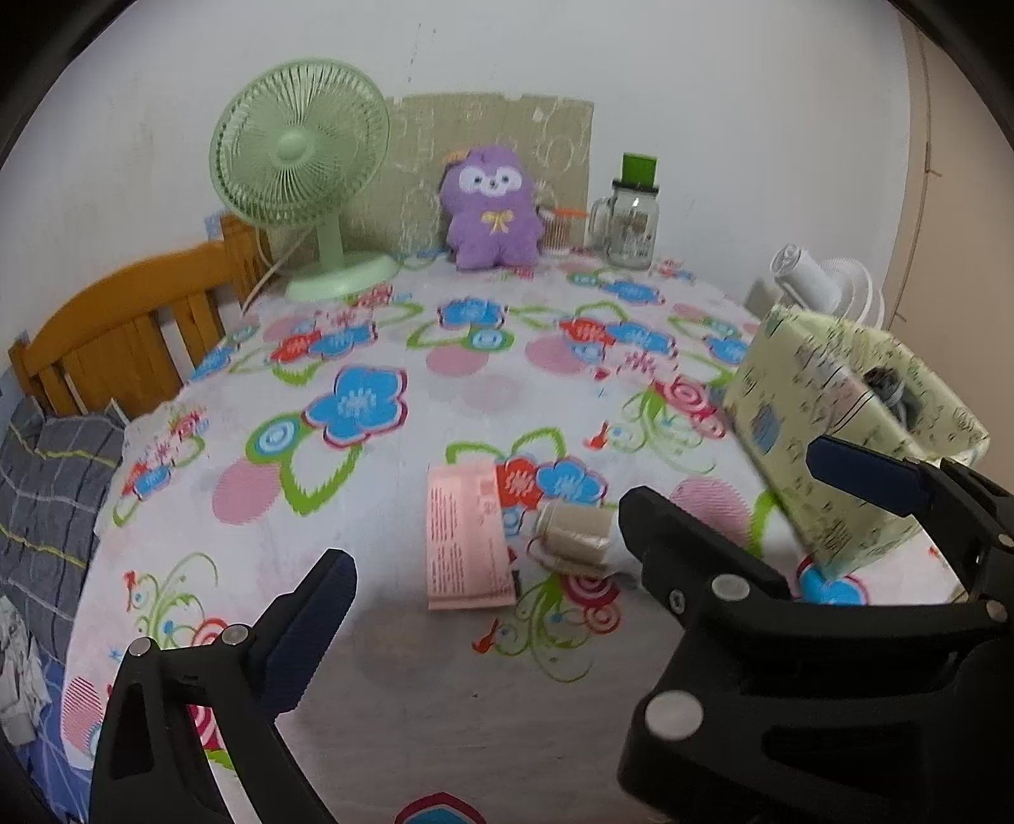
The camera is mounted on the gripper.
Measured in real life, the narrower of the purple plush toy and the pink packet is the pink packet.
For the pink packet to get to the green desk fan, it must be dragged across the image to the left.
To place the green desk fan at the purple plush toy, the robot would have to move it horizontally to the right in the image.
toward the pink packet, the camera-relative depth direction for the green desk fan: closer
